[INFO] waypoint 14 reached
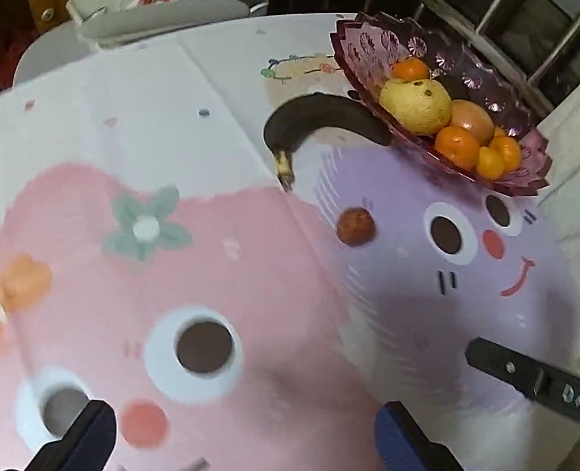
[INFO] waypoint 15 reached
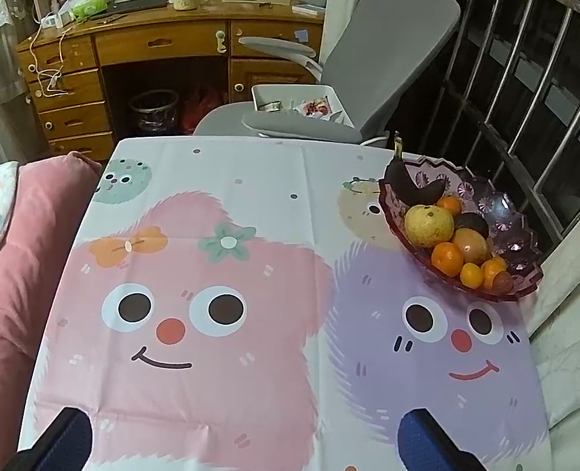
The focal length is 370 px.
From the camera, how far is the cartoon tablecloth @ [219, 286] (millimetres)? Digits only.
445
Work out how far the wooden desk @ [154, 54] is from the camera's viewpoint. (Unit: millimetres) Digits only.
1184
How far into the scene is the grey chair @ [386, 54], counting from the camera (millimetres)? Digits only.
772
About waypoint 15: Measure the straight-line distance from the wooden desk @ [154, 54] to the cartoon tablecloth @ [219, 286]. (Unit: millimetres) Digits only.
1127
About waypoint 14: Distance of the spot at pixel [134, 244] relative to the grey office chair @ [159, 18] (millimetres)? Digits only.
313
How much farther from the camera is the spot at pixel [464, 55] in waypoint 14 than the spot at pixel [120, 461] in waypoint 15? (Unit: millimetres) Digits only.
132
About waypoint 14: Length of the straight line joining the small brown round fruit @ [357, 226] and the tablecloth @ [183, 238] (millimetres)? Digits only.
135
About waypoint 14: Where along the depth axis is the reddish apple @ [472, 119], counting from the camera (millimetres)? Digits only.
335
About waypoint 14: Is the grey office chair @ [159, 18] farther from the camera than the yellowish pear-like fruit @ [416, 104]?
Yes.
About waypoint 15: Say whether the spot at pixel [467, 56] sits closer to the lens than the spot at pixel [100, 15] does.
Yes.
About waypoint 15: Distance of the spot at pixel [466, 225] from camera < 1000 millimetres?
Yes.
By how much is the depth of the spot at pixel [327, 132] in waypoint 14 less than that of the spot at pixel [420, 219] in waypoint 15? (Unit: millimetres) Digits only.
108
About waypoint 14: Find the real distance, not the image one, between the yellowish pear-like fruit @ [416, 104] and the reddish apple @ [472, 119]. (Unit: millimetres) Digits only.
75
